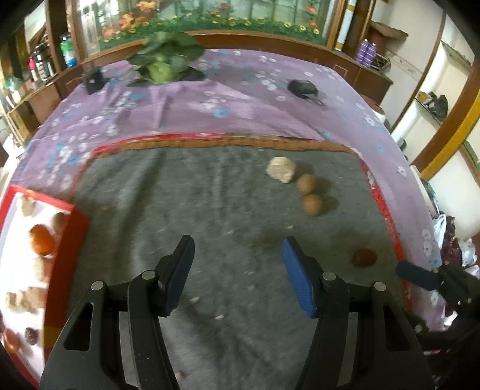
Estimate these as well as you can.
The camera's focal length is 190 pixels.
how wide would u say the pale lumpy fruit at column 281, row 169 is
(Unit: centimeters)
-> 2.9 centimeters
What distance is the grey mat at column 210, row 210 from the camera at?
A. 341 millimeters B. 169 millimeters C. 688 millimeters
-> B
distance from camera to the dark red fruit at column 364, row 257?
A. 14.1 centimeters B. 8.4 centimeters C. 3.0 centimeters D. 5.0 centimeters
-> A
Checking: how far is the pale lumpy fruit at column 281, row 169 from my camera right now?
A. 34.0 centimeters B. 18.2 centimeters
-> B
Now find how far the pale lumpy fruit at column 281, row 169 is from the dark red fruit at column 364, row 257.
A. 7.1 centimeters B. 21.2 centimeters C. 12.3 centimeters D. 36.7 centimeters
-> C
